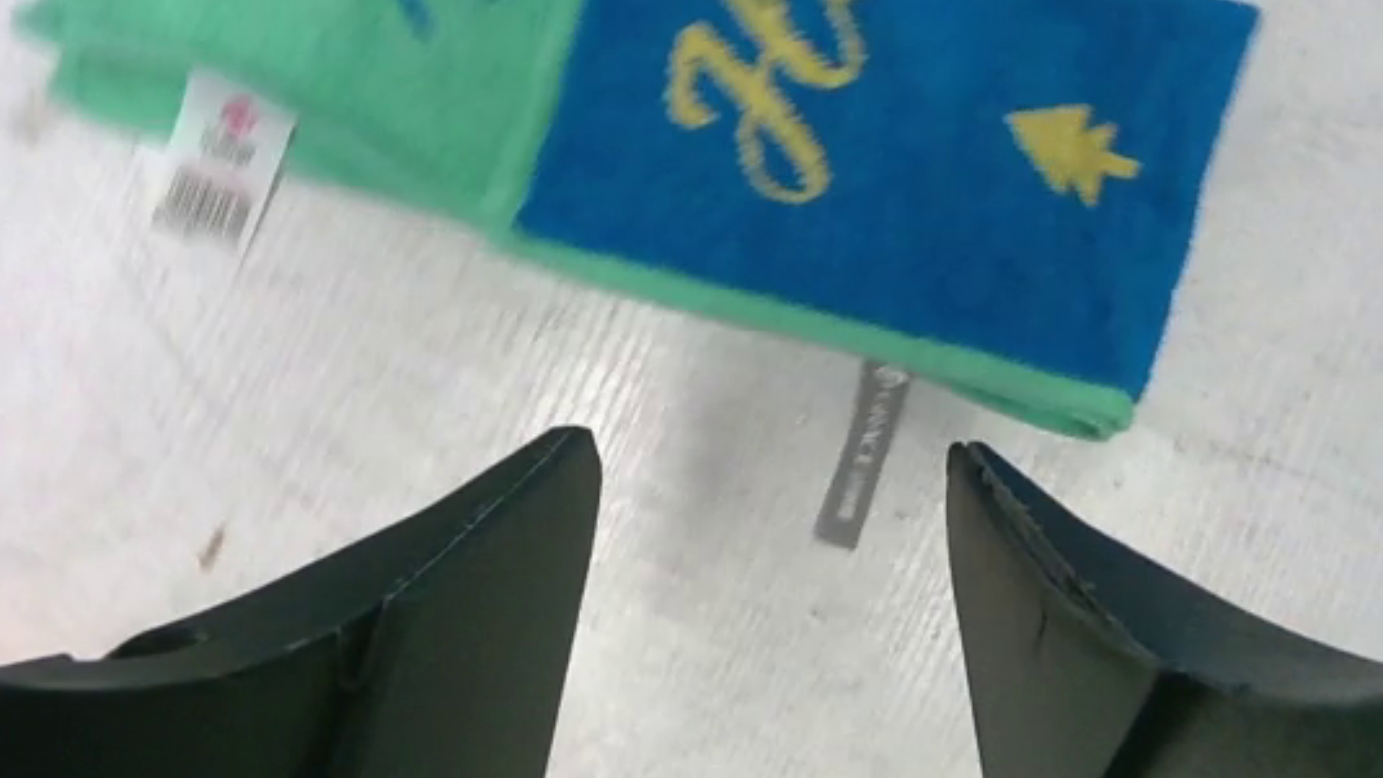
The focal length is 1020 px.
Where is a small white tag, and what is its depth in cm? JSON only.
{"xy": [228, 143], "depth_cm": 28.1}
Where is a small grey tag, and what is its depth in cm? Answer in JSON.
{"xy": [885, 383], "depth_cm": 29.1}
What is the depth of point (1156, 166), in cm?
28.0
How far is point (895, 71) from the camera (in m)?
0.277
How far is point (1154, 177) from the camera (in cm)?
28.0
